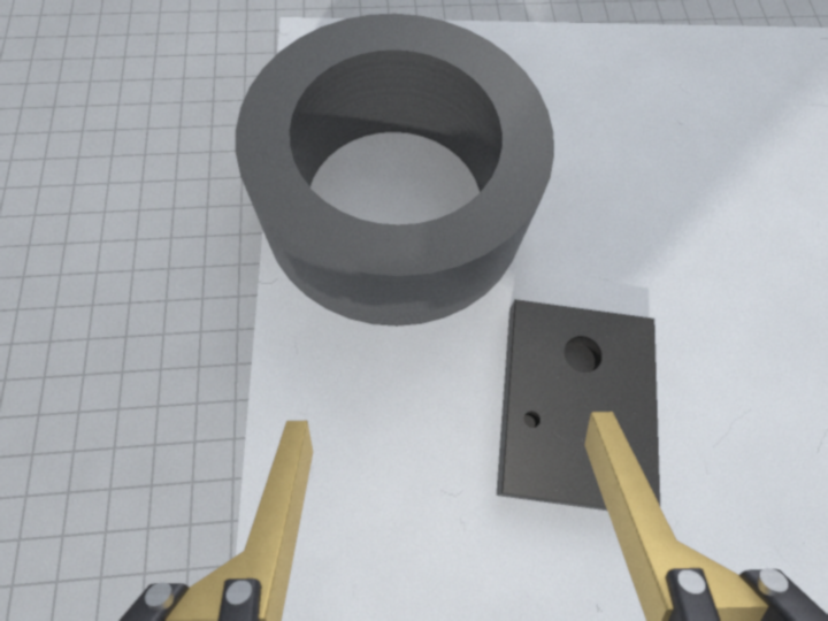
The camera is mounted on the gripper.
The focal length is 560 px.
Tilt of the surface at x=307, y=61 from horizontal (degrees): 0
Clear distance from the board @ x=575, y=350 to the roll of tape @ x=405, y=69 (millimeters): 11
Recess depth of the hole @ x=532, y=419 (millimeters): 9
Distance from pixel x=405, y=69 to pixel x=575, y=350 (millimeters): 130
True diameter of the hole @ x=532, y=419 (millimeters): 6
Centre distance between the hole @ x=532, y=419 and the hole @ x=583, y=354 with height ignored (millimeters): 33
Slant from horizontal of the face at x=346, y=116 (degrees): 90
